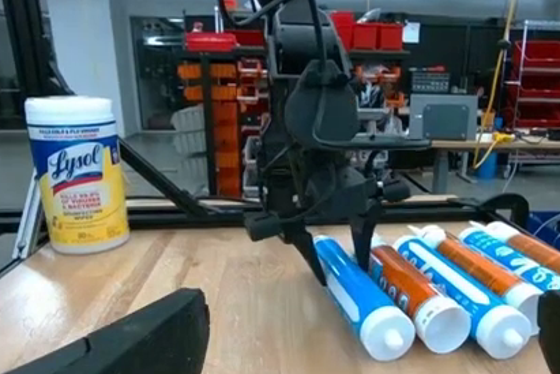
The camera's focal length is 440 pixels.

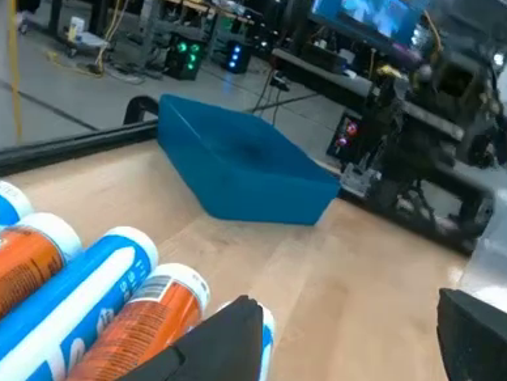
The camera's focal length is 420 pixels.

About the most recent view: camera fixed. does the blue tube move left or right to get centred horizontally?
right

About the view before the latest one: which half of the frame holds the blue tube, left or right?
right

